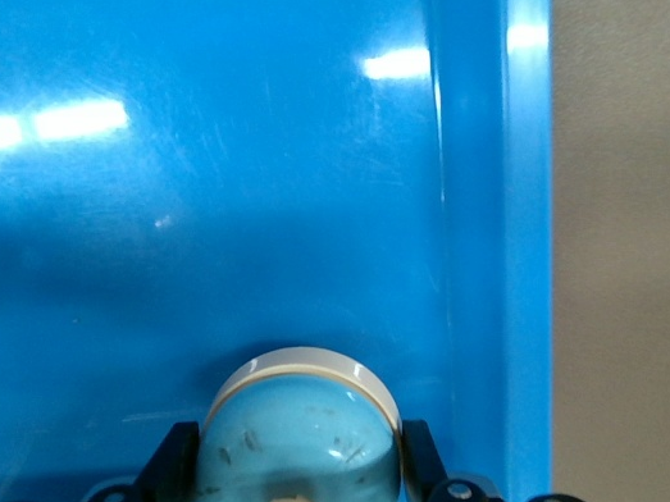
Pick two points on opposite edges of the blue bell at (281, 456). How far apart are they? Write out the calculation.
Physical size ≈ 5.6 cm
Endpoints: (197, 456), (401, 456)
Size in the image = 401 − 197 = 204 px
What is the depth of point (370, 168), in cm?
16.1
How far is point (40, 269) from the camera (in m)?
0.168
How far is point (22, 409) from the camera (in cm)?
17.9
